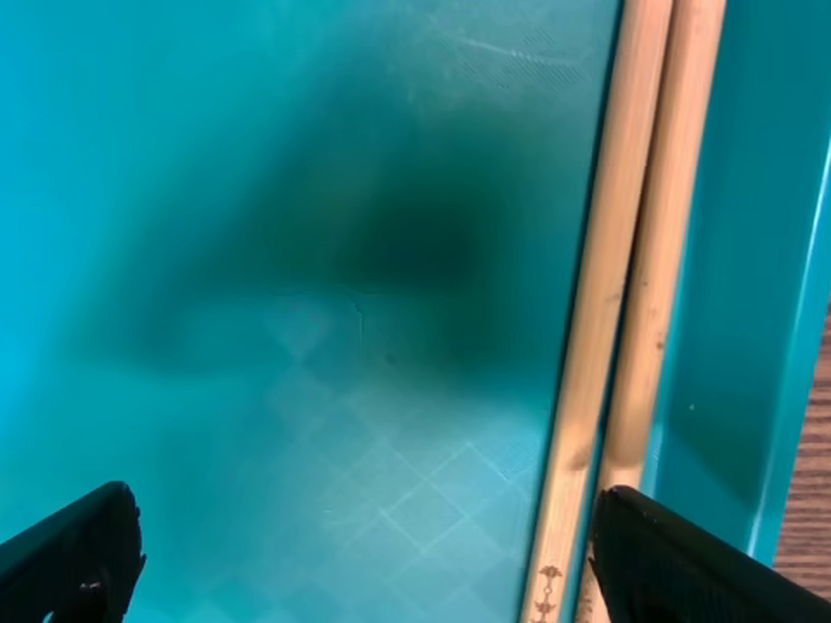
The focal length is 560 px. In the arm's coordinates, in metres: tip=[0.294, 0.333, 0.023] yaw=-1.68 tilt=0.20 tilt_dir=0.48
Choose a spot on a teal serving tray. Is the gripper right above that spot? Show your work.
Teal serving tray: at (203, 222)
Spot straight below the gripper: (379, 439)
Gap right in the image ~ -0.036 m
Gap up in the image ~ 0.045 m
Image right, in the arm's axes = (cos(yaw), sin(yaw)) = (cos(-1.68), sin(-1.68)) = (-0.109, -0.994)
Image up, in the arm's axes = (-sin(yaw), cos(yaw)) = (0.994, -0.109)
Move = gap right * image right + gap up * image up = -0.036 * (-0.109, -0.994) + 0.045 * (0.994, -0.109) = (0.049, 0.031) m
Target = tip + move = (0.294, 0.333) + (0.049, 0.031) = (0.343, 0.364) m
Distance to move = sqrt(0.049**2 + 0.031**2) = 0.058 m
Lined up (within 0.02 m)? 0.058 >= 0.02, so no
